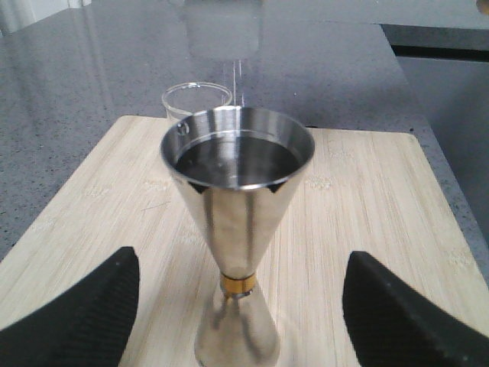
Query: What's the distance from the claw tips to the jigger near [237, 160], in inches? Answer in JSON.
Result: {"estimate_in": 1.6}
